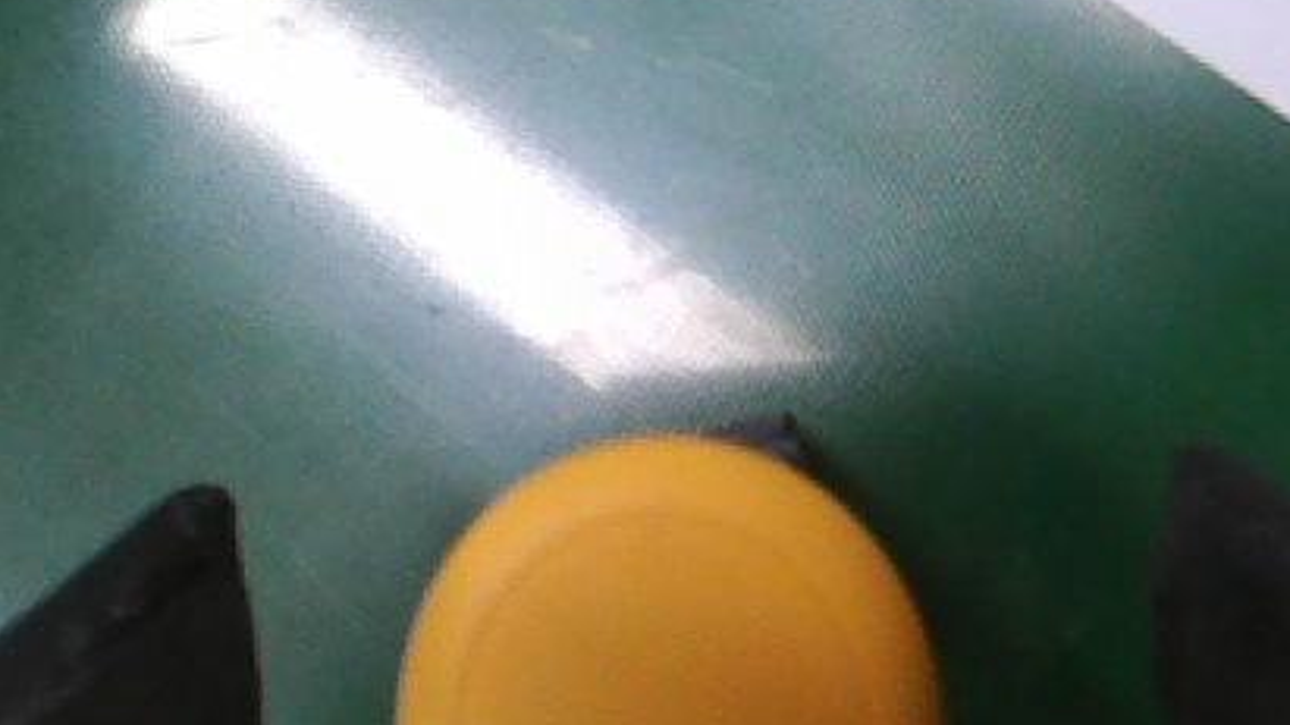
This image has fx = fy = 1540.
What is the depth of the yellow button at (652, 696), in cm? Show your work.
Actual size: about 4.1 cm
Endpoints: (400, 696), (936, 696)
Size in the image = 936 - 400 = 536 px
Depth = focal length * actual size / size in the image = 1540 * 4.1 / 536 = 11.8 cm
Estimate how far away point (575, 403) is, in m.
0.186
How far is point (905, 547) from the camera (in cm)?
18.0
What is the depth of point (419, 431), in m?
0.186
